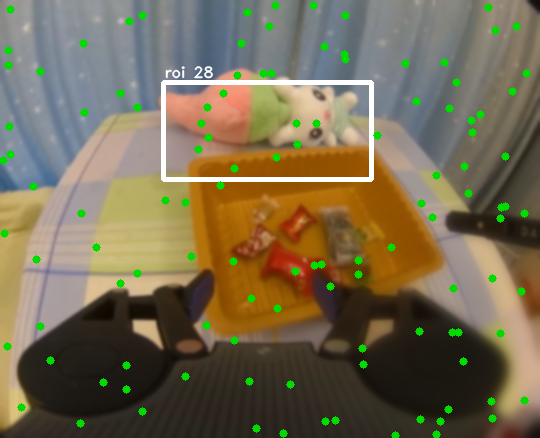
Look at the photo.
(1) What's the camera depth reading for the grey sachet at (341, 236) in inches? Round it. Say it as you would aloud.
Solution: Twelve inches.
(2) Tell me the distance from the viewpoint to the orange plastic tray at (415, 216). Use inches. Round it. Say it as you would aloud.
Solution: Eleven inches.
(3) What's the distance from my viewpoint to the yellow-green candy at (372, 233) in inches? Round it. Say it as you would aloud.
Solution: Thirteen inches.
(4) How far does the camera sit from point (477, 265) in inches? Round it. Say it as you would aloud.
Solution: Twelve inches.
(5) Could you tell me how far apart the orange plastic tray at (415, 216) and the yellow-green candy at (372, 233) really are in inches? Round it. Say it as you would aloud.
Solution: Three inches.
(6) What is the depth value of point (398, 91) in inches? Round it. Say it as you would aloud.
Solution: Twenty-three inches.
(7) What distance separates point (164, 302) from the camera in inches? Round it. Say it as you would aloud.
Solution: Three inches.
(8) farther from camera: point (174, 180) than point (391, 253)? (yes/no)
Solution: Yes.
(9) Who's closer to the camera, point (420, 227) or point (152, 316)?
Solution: Point (152, 316).
